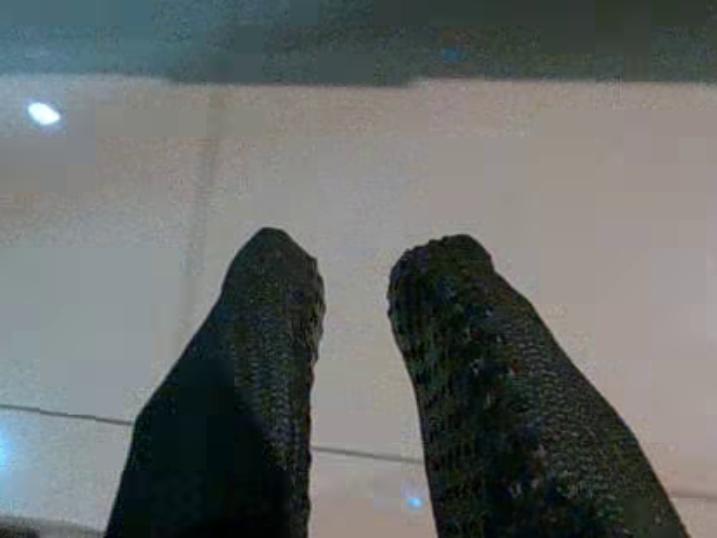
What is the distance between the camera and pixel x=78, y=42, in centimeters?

around 81.1 cm

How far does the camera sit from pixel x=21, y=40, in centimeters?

around 82.5 cm

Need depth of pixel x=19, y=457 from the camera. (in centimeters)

around 69.7 cm

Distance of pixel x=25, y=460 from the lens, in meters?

around 0.694 m

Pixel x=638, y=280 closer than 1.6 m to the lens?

yes

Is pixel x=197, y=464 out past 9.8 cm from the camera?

no

